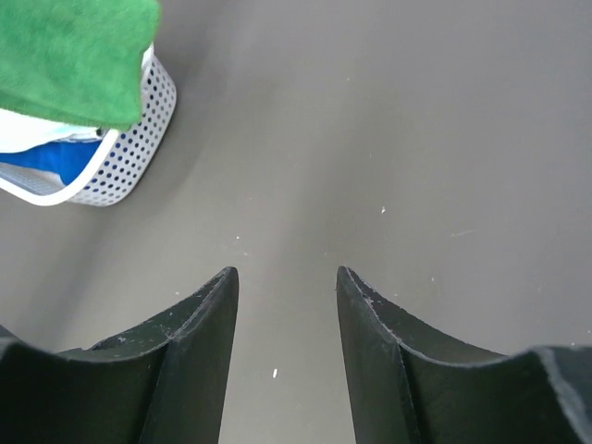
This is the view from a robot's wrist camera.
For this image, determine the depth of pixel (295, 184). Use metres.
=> About 0.387 metres from the camera.
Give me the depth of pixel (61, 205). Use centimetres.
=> I'd estimate 50.5 centimetres.
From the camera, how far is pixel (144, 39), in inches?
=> About 13.8 inches from the camera.
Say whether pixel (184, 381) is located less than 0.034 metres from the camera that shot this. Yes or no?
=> no
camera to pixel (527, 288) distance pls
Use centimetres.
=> Depth: 29.0 centimetres.
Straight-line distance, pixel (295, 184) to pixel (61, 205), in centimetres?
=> Straight line: 35.1 centimetres.
